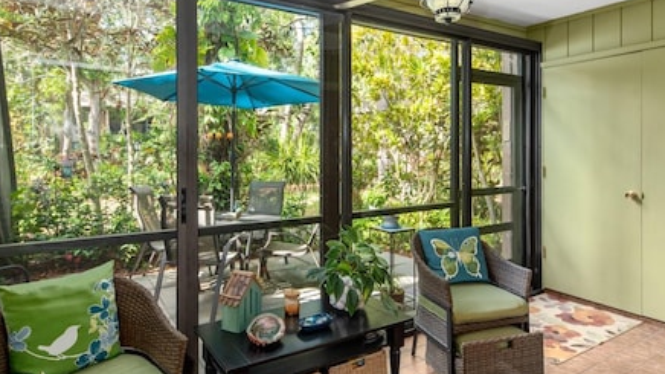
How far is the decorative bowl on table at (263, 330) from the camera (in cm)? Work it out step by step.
Edges: (245, 330), (285, 330)
True size ≈ 19.7 cm
Size in pixels = 285 - 245 = 40 px
Focal length ≈ 430 px
Distance from the camera = focal length * true size / size in pixels = 430 * 19.7 / 40 = 211.8 cm
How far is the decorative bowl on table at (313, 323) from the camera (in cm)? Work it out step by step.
Edges: (299, 328), (332, 317)
True size ≈ 18.5 cm
Size in pixels = sqrt((332 - 299)^2 + (328 - 317)^2) = 35 px
Distance from the camera = focal length * true size / size in pixels = 430 * 18.5 / 35 = 227.3 cm
